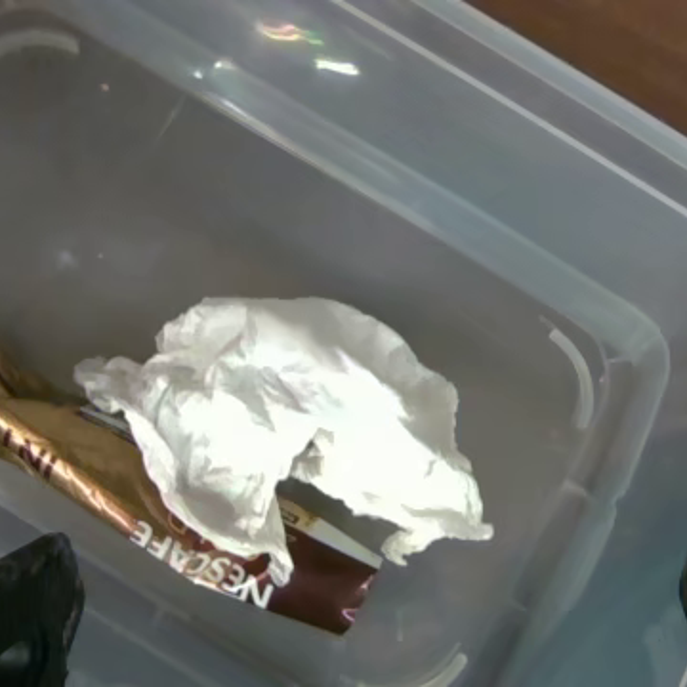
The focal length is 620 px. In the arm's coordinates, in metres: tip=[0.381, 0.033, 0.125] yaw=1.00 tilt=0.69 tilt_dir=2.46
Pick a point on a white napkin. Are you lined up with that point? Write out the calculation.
White napkin: pixel (281, 390)
Spot straight below the gripper: (353, 524)
Error right in the picture ≈ -0.022 m
Error up in the picture ≈ 0.038 m
Picture right, in the arm's axes = (cos(yaw), sin(yaw)) = (cos(1.00), sin(1.00)) = (0.540, 0.841)
Picture up, in the arm's axes = (-sin(yaw), cos(yaw)) = (-0.841, 0.540)
Move = error right · picture right + error up · picture up = -0.022 · (0.540, 0.841) + 0.038 · (-0.841, 0.540) = (-0.044, 0.002) m
Goal = tip + move = (0.381, 0.033) + (-0.044, 0.002) = (0.337, 0.035) m
Length of the move = √((-0.044)² + 0.002²) = 0.044 m
Lined up (within 0.02 m)? 0.044 ≥ 0.02, so no
